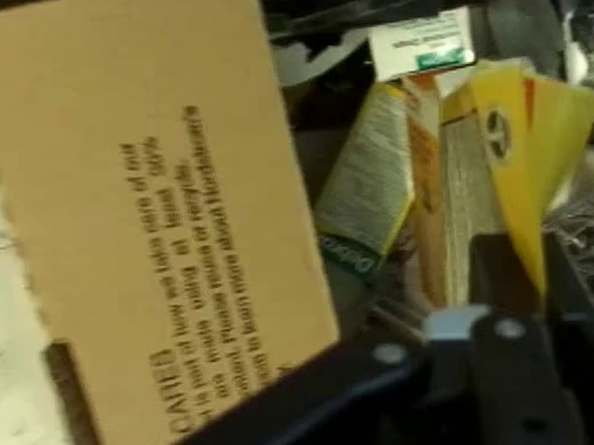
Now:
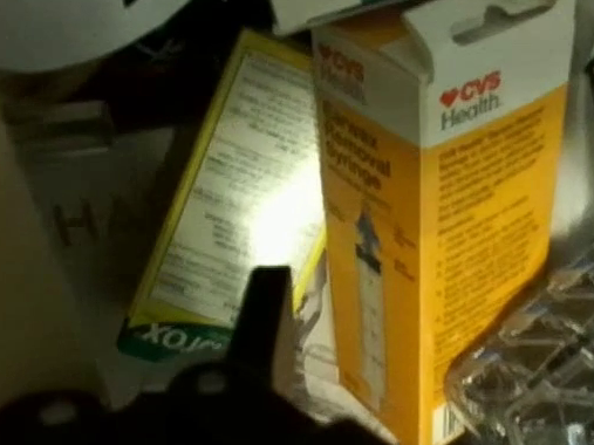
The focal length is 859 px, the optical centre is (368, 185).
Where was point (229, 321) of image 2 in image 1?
[357, 236]
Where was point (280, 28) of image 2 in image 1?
[378, 79]
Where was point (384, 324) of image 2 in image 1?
[433, 246]
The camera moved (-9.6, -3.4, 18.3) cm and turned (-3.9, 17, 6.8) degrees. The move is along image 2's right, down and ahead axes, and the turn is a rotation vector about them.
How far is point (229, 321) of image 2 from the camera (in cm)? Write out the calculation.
Match in image 1: (357, 236)
Lens distortion: small
With the camera's turn undone = (357, 236) rotated by (3.9, -17, -6.8) degrees = (97, 195)
Disparity in x = 97 - 229 = -132 px
Pixels from centre = 97 - 368 = -271 px
Depth = (focal length * move right - pixels from centre * move ahead) / disparity = (859 * (-9.6) - (-271) * 18.3) / (-132) = (-8246.4 - (-4959.3)) / (-132) = -3287.1 / (-132) = 24.9 cm
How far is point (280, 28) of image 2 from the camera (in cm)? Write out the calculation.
Match in image 1: (378, 79)
Lens distortion: small
With the camera's turn undone = (378, 79) rotated by (3.9, -17, -6.8) degrees = (98, 28)
Disparity in x = 98 - 280 = -182 px
Pixels from centre = 98 - 368 = -270 px
Depth = (focal length * move right - pixels from centre * move ahead) / disparity = (859 * (-9.6) - (-270) * 18.3) / (-182) = (-8246.4 - (-4941)) / (-182) = -3305.4 / (-182) = 18.2 cm
